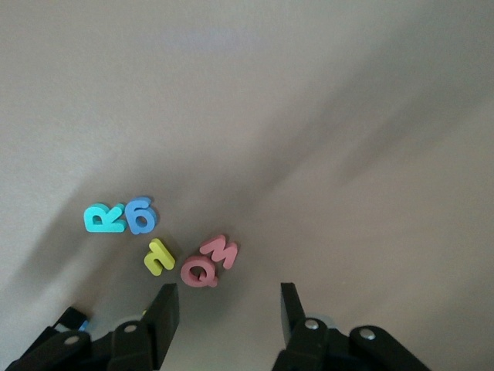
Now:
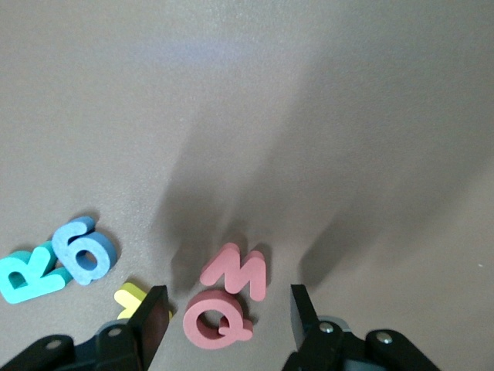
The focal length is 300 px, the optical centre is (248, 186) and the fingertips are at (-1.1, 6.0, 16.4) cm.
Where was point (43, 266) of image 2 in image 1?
[115, 217]
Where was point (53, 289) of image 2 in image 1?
[116, 231]
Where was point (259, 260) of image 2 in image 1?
[234, 248]
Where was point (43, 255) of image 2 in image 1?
[117, 211]
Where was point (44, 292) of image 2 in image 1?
[110, 231]
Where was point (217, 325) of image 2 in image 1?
[198, 275]
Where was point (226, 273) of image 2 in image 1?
[215, 250]
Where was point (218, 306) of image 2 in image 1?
[203, 265]
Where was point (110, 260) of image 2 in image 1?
[154, 225]
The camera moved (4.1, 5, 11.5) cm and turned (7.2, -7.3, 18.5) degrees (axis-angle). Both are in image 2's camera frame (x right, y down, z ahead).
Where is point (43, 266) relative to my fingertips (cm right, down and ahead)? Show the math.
Same point in image 1: (115, 217)
Lens distortion: small
Without the rotation = (115, 217) rotated by (-7.2, 7.3, -18.5) degrees = (177, 287)
Parallax in x = 177 - 43 = 134 px
Pixels from centre = 177 - 248 = -71 px
Depth = (focal length * move right - pixels from centre * move ahead) / parallax = (300 * 4.1 - (-71) * 11.5) / 134 = (1230 - (-816.5)) / 134 = 2046.5 / 134 = 15.3 cm
Right of the camera = (x - centre x) * depth / focal length = (43 - 248) * 15.3 / 300 = -10.5 cm
Down from the camera = (y - centre y) * depth / focal length = (266 - 186) * 15.3 / 300 = 4.1 cm
From the fingertips = (right, down, depth) - fingertips = (-10.5, 4.1, 15.3) - (-1.1, 6.0, 16.4) = (-9.4, -1.9, -1.1) cm
Between the fingers? no
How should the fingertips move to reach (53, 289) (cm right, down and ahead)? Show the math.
Same point in image 1: (116, 231)
Lens distortion: small
Without the rotation = (116, 231) rotated by (-7.2, 7.3, -18.5) degrees = (182, 301)
Parallax in x = 182 - 53 = 129 px
Pixels from centre = 182 - 248 = -66 px
Depth = (focal length * move right - pixels from centre * move ahead) / parallax = (300 * 4.1 - (-66) * 11.5) / 129 = (1230 - (-759)) / 129 = 1989 / 129 = 15.4 cm
Right of the camera ≈ -10.2 cm
Down from the camera ≈ 5.3 cm
From the fingertips = (right, down, depth) - fingertips = (-10.2, 5.3, 15.4) - (-1.1, 6.0, 16.4) = (-9.1, -0.7, -1.0) cm
Between the fingers? no
